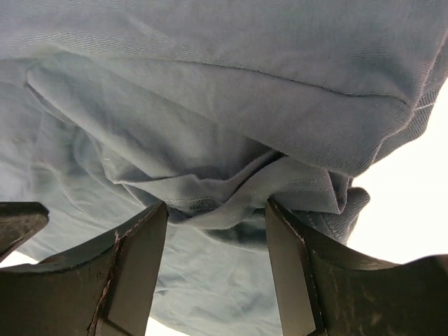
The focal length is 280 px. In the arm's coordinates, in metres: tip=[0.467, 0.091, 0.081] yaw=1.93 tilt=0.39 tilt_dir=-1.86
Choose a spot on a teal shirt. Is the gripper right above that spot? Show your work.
Teal shirt: at (210, 91)
Where the gripper would land: (215, 205)
Offset right in the image ~ -0.005 m
Offset up in the image ~ 0.057 m
Image right, in the arm's axes = (cos(yaw), sin(yaw)) = (cos(1.93), sin(1.93)) = (-0.352, 0.936)
Image up, in the arm's axes = (-sin(yaw), cos(yaw)) = (-0.936, -0.352)
Move = offset right * image right + offset up * image up = -0.005 * (-0.352, 0.936) + 0.057 * (-0.936, -0.352) = (-0.052, -0.025) m
Target = tip + move = (0.467, 0.091) + (-0.052, -0.025) = (0.415, 0.066) m
Distance to move = sqrt((-0.052)**2 + (-0.025)**2) = 0.058 m
Lined up (within 0.02 m)? 0.058 >= 0.02, so no
